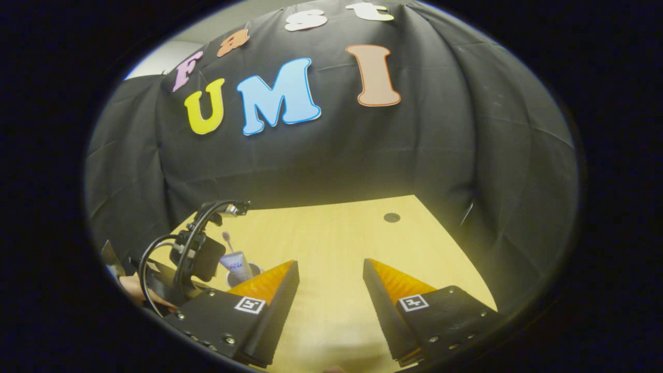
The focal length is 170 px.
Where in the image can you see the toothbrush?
(227, 239)

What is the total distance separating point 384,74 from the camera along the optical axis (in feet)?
1.313

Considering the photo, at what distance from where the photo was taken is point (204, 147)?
2.016ft

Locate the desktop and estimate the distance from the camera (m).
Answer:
(336,233), 0.478 m

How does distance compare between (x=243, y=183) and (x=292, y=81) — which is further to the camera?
(x=243, y=183)

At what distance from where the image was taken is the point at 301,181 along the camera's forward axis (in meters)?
0.639

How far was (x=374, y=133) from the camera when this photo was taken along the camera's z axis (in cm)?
51.5

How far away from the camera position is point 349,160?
575mm

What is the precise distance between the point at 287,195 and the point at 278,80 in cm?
53.0

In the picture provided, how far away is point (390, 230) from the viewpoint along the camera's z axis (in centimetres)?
44.9

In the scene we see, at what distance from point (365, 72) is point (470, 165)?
0.554 m

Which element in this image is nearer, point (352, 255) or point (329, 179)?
point (352, 255)

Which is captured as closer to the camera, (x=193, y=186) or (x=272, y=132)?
(x=272, y=132)

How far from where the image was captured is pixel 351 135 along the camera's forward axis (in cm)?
52.8

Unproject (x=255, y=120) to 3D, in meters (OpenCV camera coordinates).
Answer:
(-0.304, -0.316, 0.556)

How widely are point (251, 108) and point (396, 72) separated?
1.864ft

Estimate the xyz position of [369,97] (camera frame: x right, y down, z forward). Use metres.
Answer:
(0.123, -0.346, 0.450)

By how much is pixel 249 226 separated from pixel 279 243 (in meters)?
0.179

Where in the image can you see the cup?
[256,268]

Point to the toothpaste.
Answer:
(235, 262)

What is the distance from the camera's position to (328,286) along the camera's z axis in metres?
0.301
